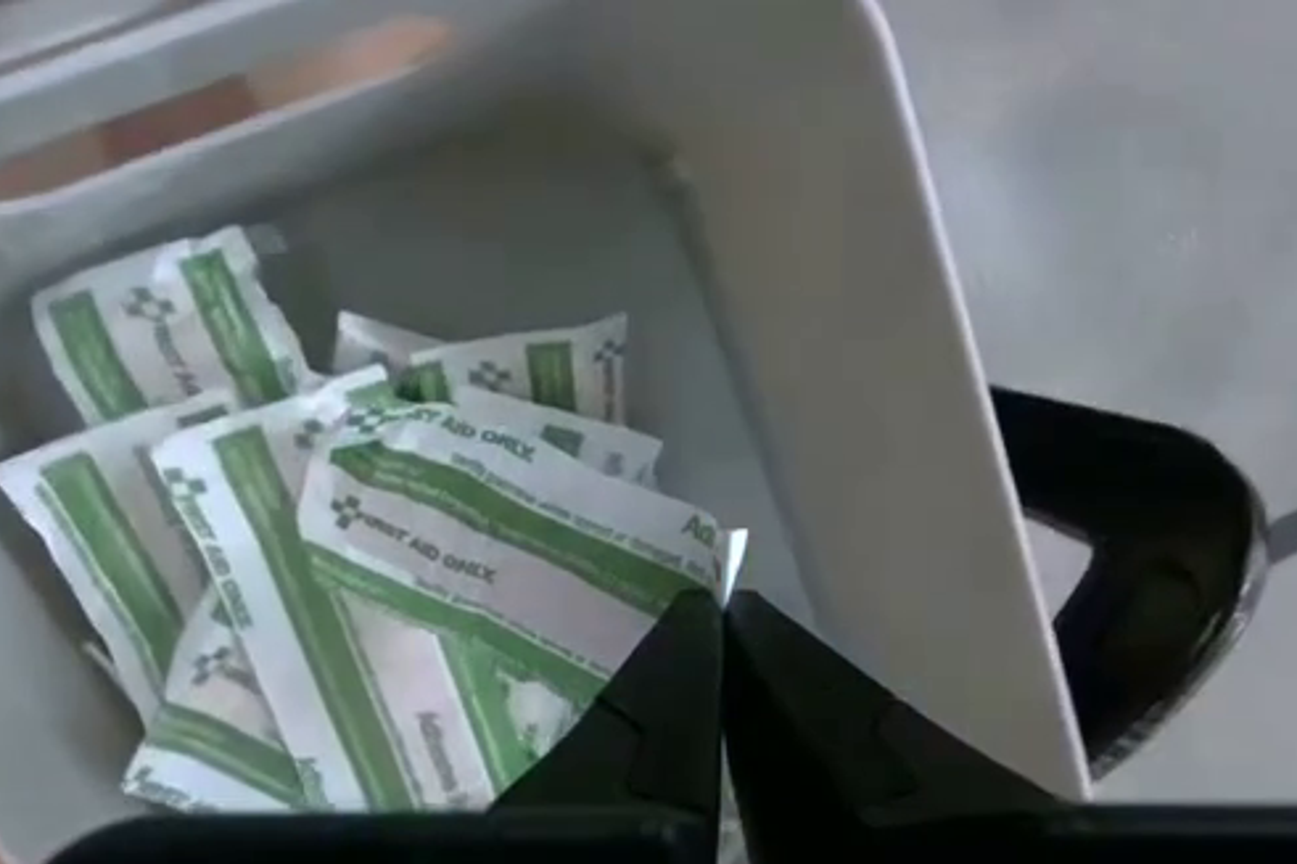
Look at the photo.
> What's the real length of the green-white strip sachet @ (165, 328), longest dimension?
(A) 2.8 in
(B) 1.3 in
(B) 1.3 in
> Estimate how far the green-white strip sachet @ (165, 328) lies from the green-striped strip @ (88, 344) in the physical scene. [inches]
0.4 in
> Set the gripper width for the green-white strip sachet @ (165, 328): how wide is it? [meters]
0.022 m
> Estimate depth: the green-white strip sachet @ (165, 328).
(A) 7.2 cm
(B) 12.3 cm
(B) 12.3 cm
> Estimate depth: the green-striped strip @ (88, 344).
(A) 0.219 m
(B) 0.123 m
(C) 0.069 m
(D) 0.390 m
(B) 0.123 m
